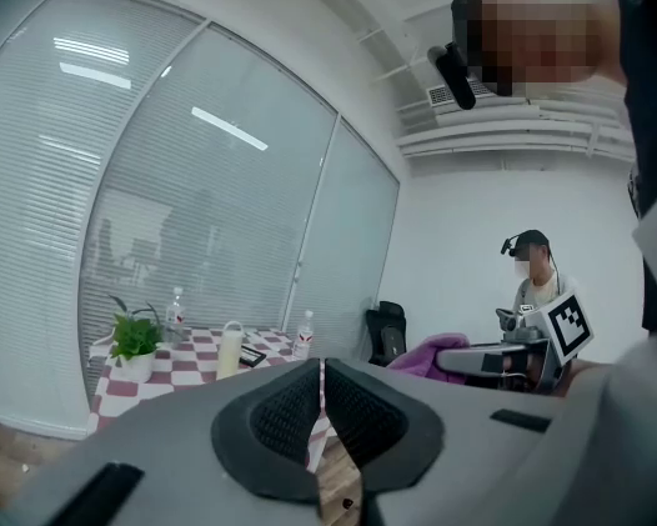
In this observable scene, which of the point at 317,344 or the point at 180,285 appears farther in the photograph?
the point at 317,344

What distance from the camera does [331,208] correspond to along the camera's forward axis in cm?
134.9

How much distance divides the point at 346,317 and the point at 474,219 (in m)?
1.570

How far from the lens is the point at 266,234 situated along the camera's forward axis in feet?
3.372

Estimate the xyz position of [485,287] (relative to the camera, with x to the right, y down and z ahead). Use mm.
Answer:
(1395, 219, 1405)

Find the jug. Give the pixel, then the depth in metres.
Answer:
(230, 354), 0.457 metres

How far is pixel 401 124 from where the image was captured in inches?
78.21

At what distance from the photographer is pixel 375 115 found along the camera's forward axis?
1.614m

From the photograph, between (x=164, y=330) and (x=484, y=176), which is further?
(x=484, y=176)

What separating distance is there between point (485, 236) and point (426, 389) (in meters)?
2.053

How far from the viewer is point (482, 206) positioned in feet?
5.084

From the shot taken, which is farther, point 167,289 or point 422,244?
point 422,244

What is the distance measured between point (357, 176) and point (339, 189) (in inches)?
11.03

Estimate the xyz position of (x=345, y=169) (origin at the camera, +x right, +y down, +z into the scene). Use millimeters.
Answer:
(137, -746, 1409)

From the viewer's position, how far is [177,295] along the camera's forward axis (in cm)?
56.7

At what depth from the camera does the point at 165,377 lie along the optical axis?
387mm

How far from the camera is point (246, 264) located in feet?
3.164

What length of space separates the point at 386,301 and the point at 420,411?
1.964 metres
